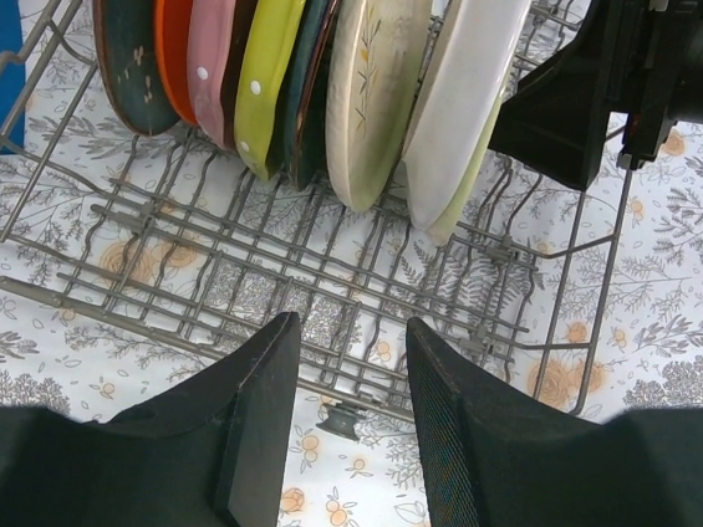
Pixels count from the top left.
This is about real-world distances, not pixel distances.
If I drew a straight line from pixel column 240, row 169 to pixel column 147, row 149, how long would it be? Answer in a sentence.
That's roughly 0.076 m.

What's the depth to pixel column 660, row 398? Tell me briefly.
Maybe 0.446 m.

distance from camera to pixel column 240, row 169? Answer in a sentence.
Its depth is about 0.405 m.

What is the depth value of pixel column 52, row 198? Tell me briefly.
Roughly 0.374 m from the viewpoint.

